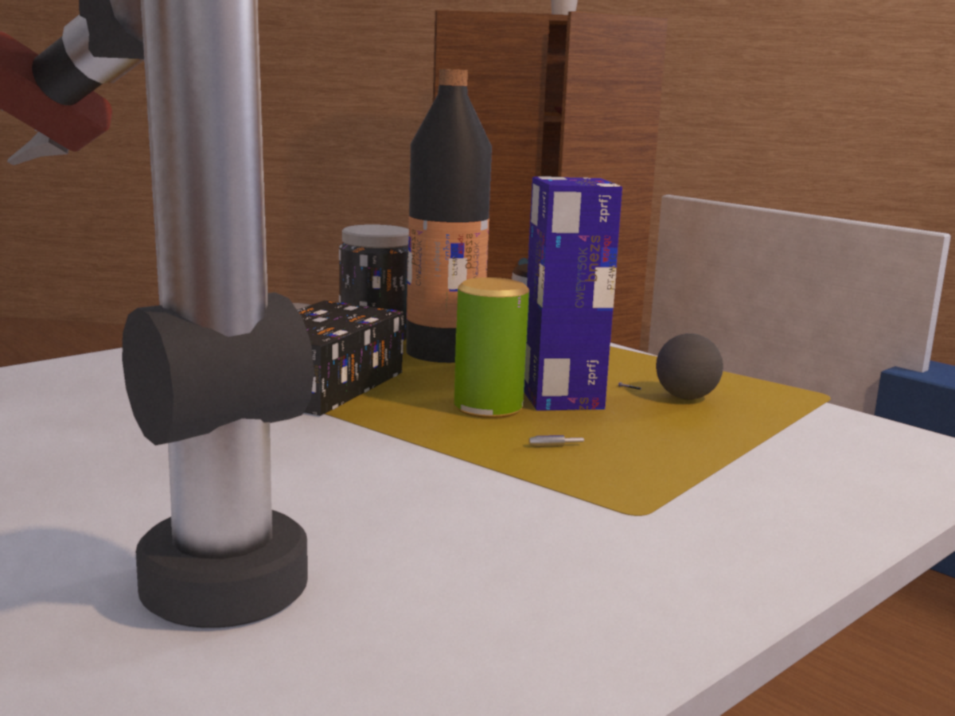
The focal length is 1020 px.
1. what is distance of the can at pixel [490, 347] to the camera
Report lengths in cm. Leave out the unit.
92.5
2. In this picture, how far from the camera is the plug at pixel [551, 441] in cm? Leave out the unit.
87.8
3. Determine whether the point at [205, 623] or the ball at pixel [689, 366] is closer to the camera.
point at [205, 623]
